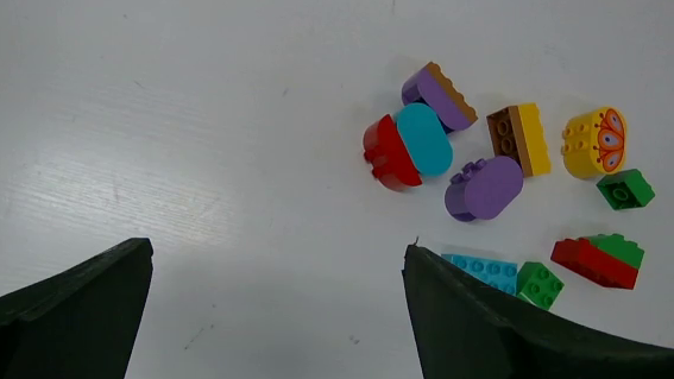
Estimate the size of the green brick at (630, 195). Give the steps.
Physical span ~ 3.6 cm
Edges: (615, 175), (639, 207)
Span in pixels = sqrt((639 - 615)**2 + (207 - 175)**2) = 40 px
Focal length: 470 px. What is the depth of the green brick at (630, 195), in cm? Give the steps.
Distance = focal length * physical span / span in pixels = 470 * 3.6 / 40 = 42.3 cm
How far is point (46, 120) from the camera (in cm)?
34.7
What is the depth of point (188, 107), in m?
0.371
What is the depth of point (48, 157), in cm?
34.5
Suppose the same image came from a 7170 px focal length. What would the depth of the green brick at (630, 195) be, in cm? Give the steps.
Distance = focal length * physical span / span in pixels = 7170 * 3.6 / 40 = 645.3 cm
